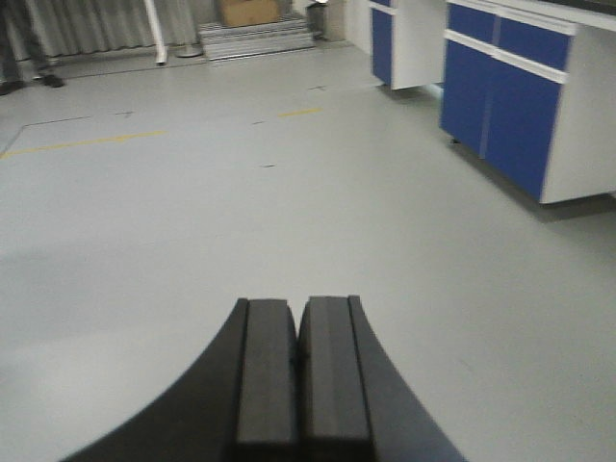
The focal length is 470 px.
In this image, the depth of the spot at column 102, row 93 is roughly 3.57 meters.
Of the spot at column 528, row 322 and the spot at column 269, row 127, the one nearer the lens is the spot at column 528, row 322.
The range from the camera to the spot at column 118, row 108 is 3.26 meters.
Depth-wise, of the spot at column 476, row 335 and the spot at column 335, row 132, the nearer is the spot at column 476, row 335.
distance from the spot at column 335, row 132 to the spot at column 102, row 93 is roughly 1.97 meters
Judging by eye, the spot at column 512, row 269 is 1.50 meters from the camera.
The spot at column 476, row 335 lies at a distance from the spot at column 269, row 127 of about 1.79 meters.
